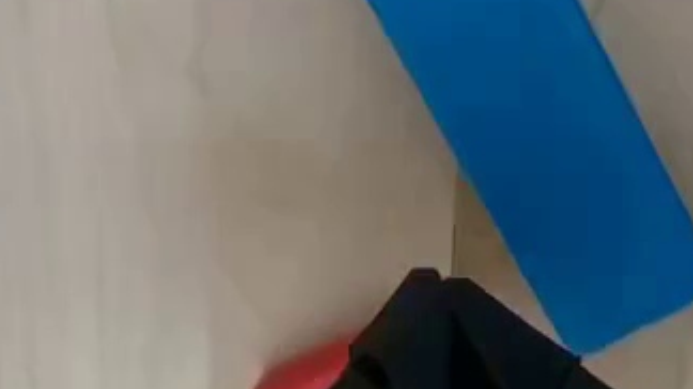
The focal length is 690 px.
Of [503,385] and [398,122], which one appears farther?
[398,122]

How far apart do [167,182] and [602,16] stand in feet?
0.278

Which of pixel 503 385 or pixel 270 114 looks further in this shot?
pixel 270 114

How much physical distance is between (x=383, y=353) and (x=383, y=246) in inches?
2.19

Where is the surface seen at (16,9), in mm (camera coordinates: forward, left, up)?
(130, 60, 34)

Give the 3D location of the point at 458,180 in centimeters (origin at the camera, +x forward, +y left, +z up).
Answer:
(12.7, -2.1, 0.3)

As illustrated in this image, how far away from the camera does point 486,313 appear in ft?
0.287

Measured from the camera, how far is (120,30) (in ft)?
0.420

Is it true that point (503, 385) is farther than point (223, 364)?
No

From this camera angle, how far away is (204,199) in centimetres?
13.3

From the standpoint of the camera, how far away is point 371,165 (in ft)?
0.420

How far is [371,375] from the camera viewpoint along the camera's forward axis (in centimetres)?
7.1

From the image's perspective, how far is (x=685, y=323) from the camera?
0.128m

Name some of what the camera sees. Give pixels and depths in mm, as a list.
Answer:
- blue rectangular bar (514, 75): 104 mm

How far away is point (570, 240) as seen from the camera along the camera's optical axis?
107mm

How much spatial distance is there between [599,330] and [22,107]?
0.365 ft

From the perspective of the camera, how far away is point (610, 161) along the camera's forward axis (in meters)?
0.104

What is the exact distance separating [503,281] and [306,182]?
0.041 meters
